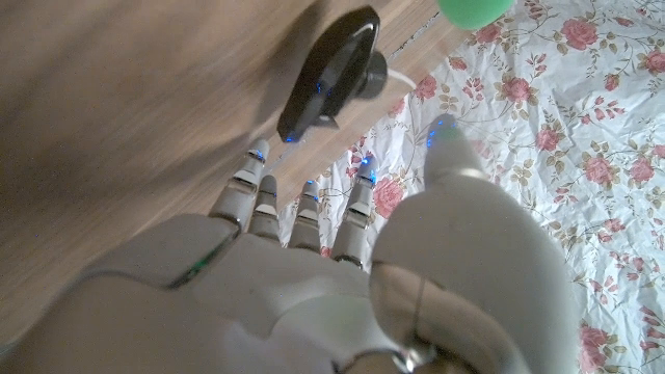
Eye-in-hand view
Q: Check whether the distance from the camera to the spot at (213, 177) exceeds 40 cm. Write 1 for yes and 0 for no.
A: 0
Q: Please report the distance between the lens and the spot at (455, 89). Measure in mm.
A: I'd say 555 mm.
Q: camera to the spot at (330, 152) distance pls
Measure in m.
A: Around 0.432 m.
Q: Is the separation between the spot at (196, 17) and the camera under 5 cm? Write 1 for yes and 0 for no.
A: 0
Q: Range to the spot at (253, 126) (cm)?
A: I'd estimate 17.8 cm.
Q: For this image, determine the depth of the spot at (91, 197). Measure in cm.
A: Its depth is about 11.9 cm.
